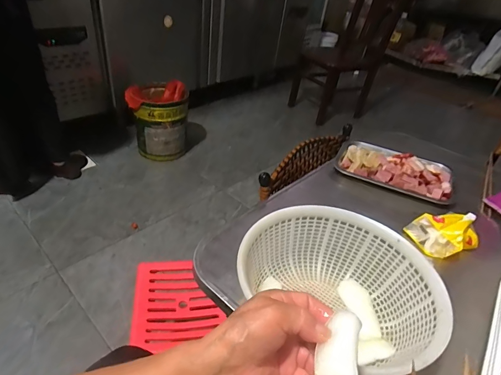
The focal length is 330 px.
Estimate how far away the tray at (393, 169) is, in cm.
76.2
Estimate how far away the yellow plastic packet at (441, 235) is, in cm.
57.8
